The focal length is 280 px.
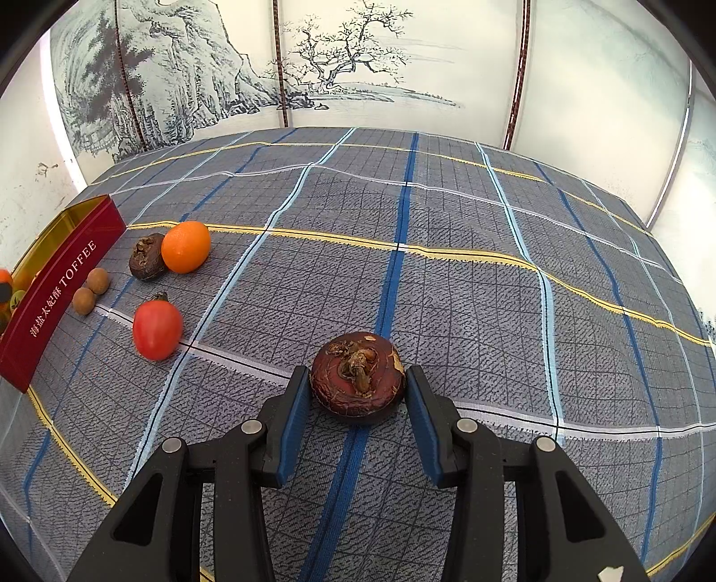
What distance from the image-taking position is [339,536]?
0.081 m

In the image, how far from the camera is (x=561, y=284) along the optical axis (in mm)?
159

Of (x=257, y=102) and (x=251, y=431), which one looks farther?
(x=257, y=102)

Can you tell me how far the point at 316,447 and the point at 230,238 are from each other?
17.0 centimetres

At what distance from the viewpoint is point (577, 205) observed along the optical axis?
25.7cm

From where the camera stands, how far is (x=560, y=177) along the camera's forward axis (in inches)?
12.48

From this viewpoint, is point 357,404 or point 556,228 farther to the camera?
point 556,228

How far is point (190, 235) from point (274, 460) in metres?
0.162

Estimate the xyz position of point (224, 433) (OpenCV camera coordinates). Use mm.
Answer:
(-62, 61, 108)

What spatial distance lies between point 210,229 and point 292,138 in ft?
0.837

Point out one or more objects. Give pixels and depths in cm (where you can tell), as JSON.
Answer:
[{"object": "plaid cloth", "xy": [447, 246], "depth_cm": 18.6}, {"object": "dark brown water chestnut", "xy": [358, 380]}, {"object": "red tomato", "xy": [156, 329], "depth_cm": 11.8}]

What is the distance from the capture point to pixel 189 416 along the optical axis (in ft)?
0.369

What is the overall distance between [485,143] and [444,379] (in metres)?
0.537

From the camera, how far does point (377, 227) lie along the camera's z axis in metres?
0.202

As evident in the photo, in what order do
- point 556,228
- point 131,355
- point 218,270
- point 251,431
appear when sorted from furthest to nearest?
point 556,228
point 218,270
point 131,355
point 251,431

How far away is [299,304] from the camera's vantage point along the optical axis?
15.7 cm

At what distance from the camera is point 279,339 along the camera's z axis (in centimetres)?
14.2

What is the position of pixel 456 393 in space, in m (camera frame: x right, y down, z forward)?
(0.048, 0.043, 0.121)
